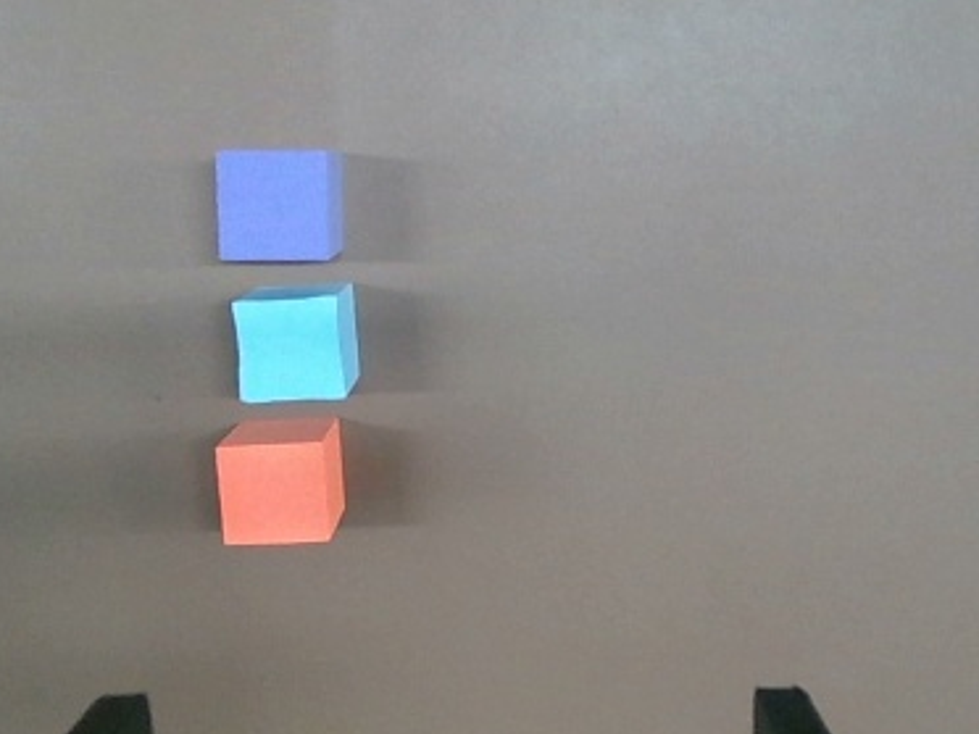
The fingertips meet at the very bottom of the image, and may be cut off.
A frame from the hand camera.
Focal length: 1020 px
Which direction, up or down in its own view, must the hand go to point right at the ungrasped blue block at (296, 332)?
A: down
B: up
Answer: B
If the end effector travels 300mm straight along where it's pointed, does it stop short of the ungrasped blue block at (296, 332)?
A: Yes
B: No
Answer: A
Left or right: which way must the jaws travel to line up with the orange block at (280, 464)?
A: left
B: right
Answer: A
